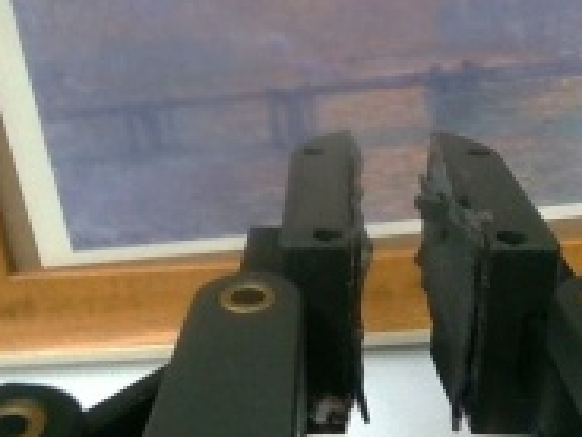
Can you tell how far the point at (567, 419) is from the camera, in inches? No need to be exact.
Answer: 3 inches
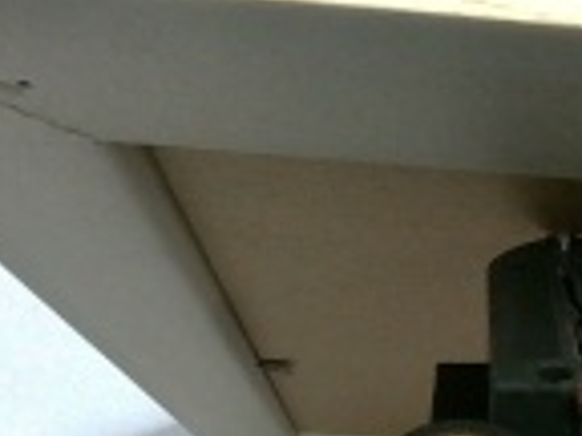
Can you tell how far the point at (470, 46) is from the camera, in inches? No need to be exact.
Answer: 3 inches
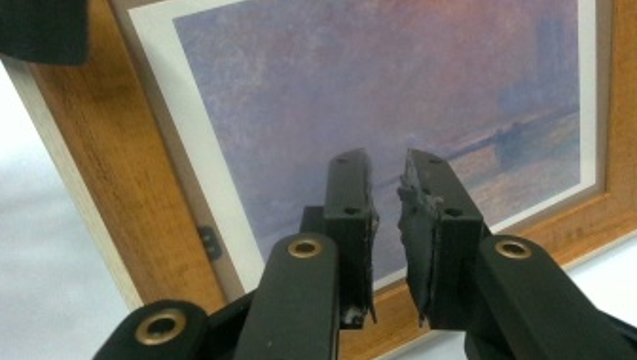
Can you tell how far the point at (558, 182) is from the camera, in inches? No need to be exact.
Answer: 8 inches
